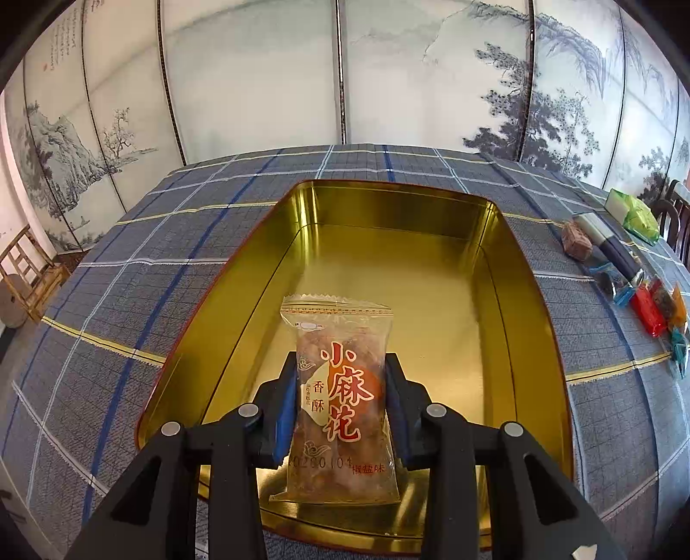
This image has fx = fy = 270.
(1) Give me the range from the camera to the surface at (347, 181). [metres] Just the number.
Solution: 0.216
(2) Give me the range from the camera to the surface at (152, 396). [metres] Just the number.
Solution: 0.083
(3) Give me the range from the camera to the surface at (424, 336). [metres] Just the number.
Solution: 0.166
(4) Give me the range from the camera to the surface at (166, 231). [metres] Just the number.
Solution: 0.280
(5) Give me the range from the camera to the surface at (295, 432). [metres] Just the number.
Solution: 0.089
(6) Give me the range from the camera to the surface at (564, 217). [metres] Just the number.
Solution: 0.285
